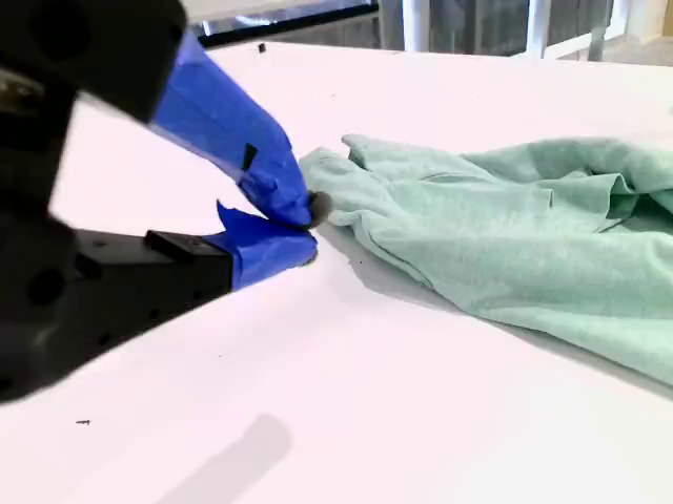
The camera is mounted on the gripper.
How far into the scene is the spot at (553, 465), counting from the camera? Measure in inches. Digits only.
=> 5.0
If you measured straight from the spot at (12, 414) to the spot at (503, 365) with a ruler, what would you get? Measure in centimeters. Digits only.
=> 17.1
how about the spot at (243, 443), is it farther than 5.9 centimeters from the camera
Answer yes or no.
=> yes
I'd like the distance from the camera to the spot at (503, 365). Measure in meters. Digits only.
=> 0.158
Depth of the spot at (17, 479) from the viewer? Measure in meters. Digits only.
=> 0.140
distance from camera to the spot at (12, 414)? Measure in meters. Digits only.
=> 0.162
